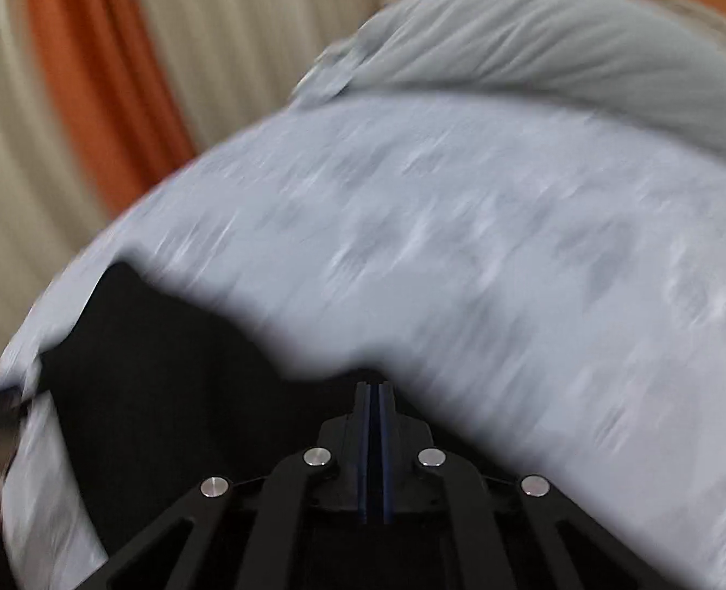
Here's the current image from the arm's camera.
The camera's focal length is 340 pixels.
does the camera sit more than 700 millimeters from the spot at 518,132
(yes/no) no
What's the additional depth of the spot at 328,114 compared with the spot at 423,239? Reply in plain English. How much farther the spot at 328,114 is than the spot at 423,239 from the camera: 325 millimeters.
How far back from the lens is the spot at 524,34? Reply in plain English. Along the camera's viewing axis, the spot at 524,34 is 412 millimeters out.
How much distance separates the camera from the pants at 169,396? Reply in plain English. The pants at 169,396 is at a depth of 185 millimeters.
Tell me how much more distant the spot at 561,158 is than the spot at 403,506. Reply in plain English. Taking the spot at 403,506 as the reference, the spot at 561,158 is farther away by 277 millimeters.
